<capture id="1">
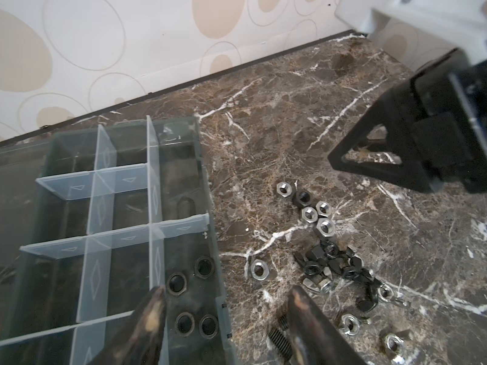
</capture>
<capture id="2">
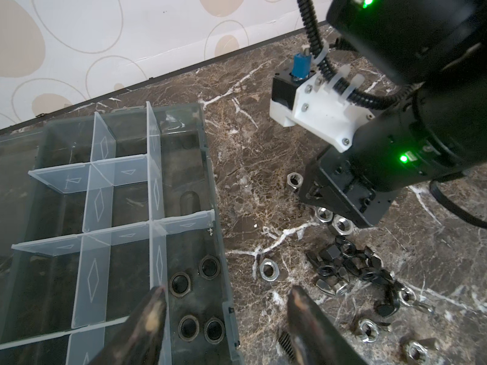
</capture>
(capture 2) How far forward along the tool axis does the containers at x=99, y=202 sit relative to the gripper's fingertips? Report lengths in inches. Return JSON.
{"result_in": 5.1}
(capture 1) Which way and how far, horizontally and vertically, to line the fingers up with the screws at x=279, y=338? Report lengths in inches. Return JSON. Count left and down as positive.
{"left_in": -2.3, "down_in": 6.0}
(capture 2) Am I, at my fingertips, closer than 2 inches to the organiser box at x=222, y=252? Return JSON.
{"result": false}
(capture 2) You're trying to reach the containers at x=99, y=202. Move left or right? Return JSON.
{"result": "left"}
